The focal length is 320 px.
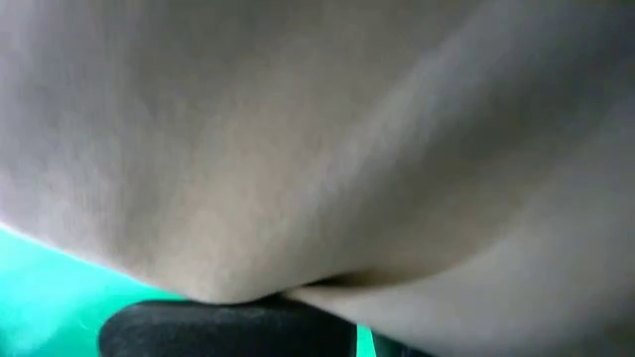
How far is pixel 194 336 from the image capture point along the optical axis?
0.036 m

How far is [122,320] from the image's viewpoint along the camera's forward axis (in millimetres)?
38

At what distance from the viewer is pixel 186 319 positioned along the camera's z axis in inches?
1.42

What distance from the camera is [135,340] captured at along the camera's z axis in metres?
0.037

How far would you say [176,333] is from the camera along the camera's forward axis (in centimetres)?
3.6

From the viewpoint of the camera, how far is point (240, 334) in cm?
3.6
